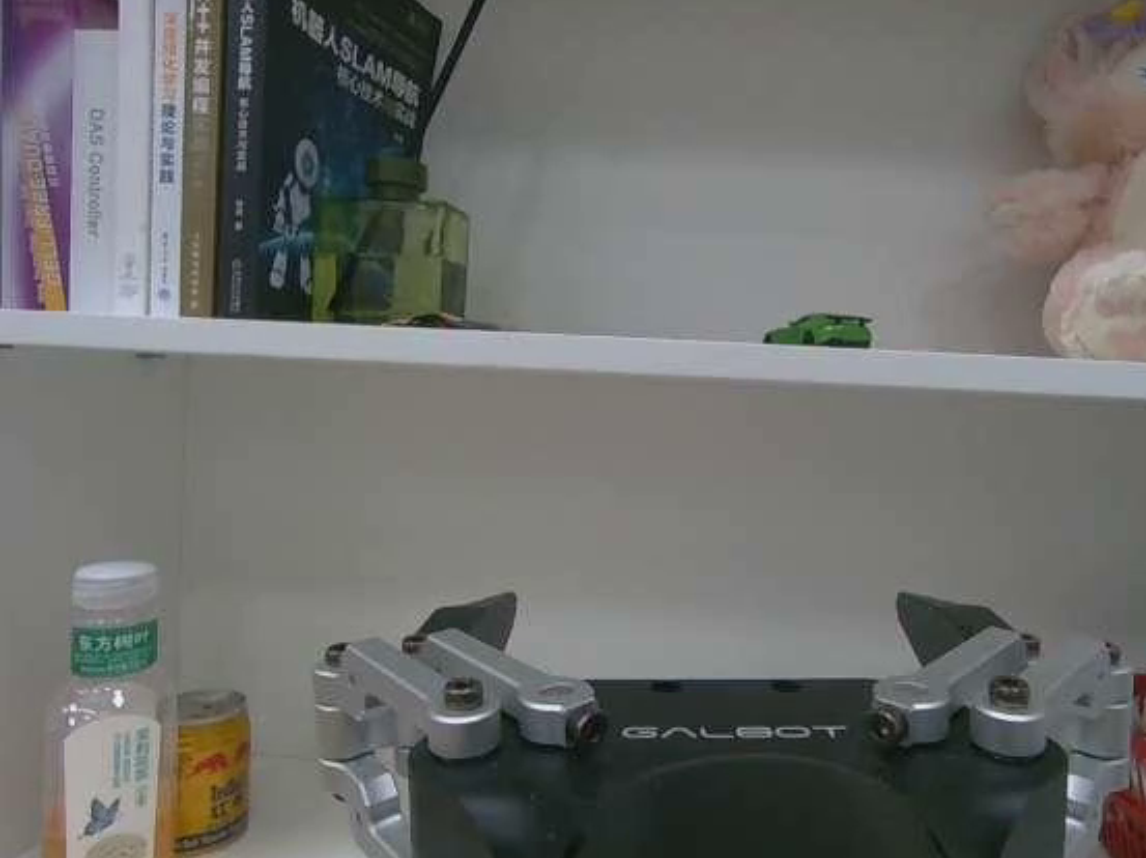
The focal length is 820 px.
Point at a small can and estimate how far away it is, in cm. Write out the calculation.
Pixel: (210, 788)
Endpoints: (211, 849), (215, 690)
Apparent size = √((215 − 211)² + (849 − 690)²) = 159 px
Physical size ≈ 10.0 cm
Distance from the camera = focal length × physical size ÷ apparent size = 820 × 10.0 ÷ 159 = 51.6 cm
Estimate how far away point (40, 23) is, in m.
0.47
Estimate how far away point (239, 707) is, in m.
0.56
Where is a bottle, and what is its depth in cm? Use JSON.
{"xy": [108, 803], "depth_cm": 44.0}
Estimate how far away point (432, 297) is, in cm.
52.3
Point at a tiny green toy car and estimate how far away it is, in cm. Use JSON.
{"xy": [817, 328], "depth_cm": 46.8}
